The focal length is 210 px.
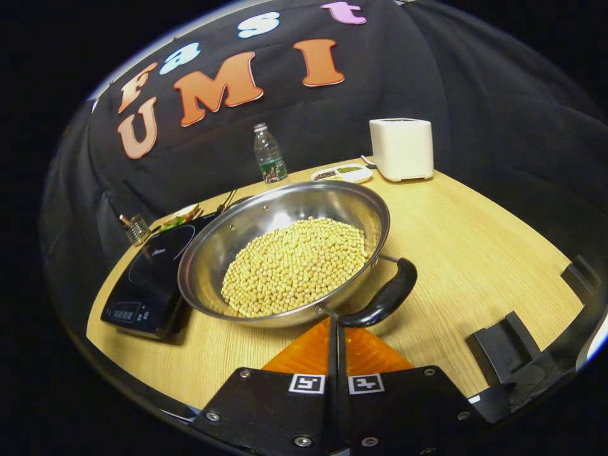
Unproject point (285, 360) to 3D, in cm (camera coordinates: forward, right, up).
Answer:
(8.6, -1.3, -7.9)

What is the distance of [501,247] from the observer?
169mm

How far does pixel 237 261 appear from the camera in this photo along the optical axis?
27.8 cm

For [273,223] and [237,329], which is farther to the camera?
[273,223]

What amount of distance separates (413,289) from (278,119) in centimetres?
75.8

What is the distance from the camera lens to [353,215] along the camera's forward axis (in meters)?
0.269

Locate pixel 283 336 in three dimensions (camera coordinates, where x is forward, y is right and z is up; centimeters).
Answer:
(16.9, -2.4, -11.7)

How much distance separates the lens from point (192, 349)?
6.65 inches

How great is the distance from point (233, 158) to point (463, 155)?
0.956 metres

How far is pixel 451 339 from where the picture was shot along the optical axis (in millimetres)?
112

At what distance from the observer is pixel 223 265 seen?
10.72 inches

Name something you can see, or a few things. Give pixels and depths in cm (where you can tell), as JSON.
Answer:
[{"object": "toaster", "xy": [401, 149], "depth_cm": 36.1}, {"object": "cooktop", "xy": [147, 285]}, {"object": "pot", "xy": [284, 253], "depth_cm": 27.1}, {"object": "handle", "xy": [385, 294]}, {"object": "wooden table", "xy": [474, 253], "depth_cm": 18.4}]

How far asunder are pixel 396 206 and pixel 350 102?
58.6cm

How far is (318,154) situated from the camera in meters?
0.752

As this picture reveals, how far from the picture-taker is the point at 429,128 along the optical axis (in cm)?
32.2

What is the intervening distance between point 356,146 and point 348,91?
268mm

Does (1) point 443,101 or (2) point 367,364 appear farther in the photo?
(1) point 443,101

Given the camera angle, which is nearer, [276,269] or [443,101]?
[276,269]
